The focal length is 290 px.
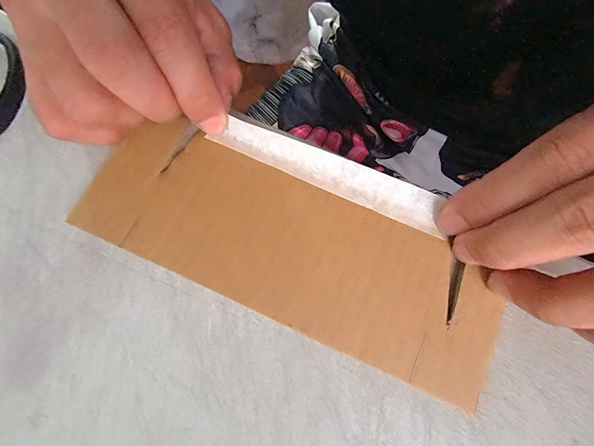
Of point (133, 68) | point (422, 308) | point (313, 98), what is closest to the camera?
point (133, 68)

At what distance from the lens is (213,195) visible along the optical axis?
0.136 meters

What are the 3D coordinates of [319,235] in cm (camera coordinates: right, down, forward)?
(1.0, 0.6, 13.0)

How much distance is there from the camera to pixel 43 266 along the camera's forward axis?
0.134 metres

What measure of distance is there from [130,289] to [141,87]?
0.279 feet

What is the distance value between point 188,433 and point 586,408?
158mm

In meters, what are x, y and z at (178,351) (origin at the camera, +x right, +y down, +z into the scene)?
(-0.051, 0.055, 0.124)

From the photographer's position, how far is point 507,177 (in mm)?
100

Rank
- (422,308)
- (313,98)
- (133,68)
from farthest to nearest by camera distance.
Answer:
(313,98), (422,308), (133,68)

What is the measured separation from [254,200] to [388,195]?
6.2 centimetres

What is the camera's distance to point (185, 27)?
10.8cm

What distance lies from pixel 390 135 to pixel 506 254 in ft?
0.921

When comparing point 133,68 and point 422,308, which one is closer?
point 133,68

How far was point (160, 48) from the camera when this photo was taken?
0.348 feet

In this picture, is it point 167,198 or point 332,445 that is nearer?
point 332,445

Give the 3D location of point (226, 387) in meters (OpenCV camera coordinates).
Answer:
(-0.029, 0.068, 0.120)

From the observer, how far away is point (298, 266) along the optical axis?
0.416 ft

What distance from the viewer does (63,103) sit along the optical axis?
0.111 meters

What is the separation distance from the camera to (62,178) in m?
0.145

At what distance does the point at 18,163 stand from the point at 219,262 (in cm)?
11.9

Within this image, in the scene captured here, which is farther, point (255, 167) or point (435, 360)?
point (255, 167)

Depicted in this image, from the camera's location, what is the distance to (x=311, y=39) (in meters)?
0.418

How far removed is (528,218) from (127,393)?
0.538 ft
